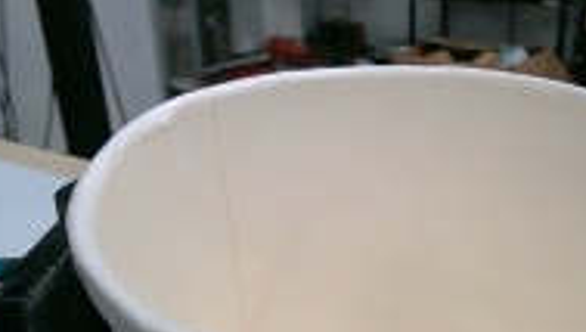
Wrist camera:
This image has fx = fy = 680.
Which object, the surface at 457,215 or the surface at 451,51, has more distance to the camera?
The surface at 451,51
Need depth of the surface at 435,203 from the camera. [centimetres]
10.6 centimeters
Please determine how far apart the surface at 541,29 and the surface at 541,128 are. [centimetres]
339.1 centimeters
